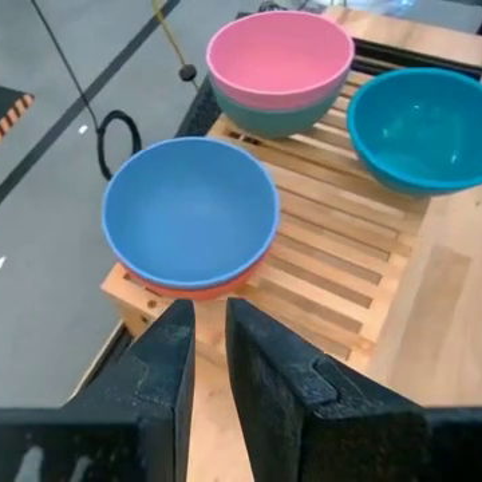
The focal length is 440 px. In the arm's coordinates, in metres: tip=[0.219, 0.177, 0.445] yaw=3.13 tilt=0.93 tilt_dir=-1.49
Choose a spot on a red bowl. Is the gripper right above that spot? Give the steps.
Red bowl: pixel (210, 291)
Where the gripper would land: (242, 480)
Offset right in the image ≈ -0.012 m
Offset up in the image ≈ 0.119 m
Image right, in the arm's axes = (cos(yaw), sin(yaw)) = (cos(3.13), sin(3.13)) = (-1.000, 0.012)
Image up, in the arm's axes = (-sin(yaw), cos(yaw)) = (-0.012, -1.000)
Move = offset right × image right + offset up × image up = -0.012 × (-1.000, 0.012) + 0.119 × (-0.012, -1.000) = (0.011, -0.119) m
New position = tip + move = (0.219, 0.177) + (0.011, -0.119) = (0.230, 0.058) m
Length of the move = √(0.011² + (-0.119)²) = 0.120 m
Lined up (within 0.02 m)? 0.120 ≥ 0.02, so no
